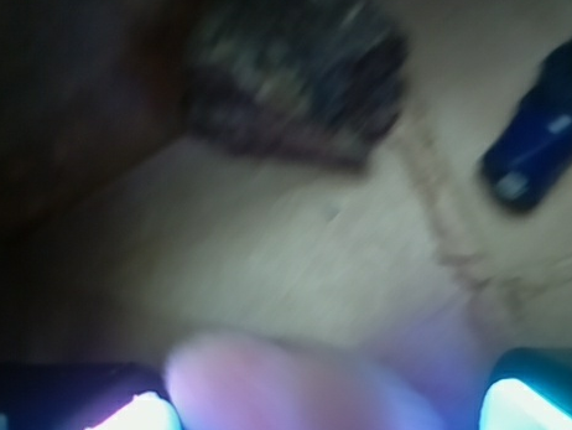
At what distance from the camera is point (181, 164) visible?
8.5 cm

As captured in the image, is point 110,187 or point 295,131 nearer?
point 295,131

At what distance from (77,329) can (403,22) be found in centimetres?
9.1

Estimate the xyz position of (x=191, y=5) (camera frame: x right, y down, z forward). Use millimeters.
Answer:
(-18, -40, 79)

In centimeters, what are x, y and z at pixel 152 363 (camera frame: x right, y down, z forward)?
(-2.6, 2.9, 7.9)

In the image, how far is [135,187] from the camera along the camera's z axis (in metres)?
0.086

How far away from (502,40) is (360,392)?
74 millimetres

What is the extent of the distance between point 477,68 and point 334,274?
49 mm

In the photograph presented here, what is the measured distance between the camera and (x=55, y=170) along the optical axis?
83 millimetres

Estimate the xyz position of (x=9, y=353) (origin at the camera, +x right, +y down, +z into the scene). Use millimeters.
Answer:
(-58, 29, 83)

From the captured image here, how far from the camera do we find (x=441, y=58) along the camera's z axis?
8.1cm

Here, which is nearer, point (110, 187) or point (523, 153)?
point (523, 153)

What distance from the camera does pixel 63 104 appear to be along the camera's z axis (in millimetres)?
78

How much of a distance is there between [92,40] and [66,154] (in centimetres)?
2.2

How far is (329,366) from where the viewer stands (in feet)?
0.241

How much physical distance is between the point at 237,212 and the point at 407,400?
4.8cm

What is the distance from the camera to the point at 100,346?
81 mm

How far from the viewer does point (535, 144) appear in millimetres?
64

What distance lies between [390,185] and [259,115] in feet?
0.097

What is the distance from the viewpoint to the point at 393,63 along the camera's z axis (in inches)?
2.66
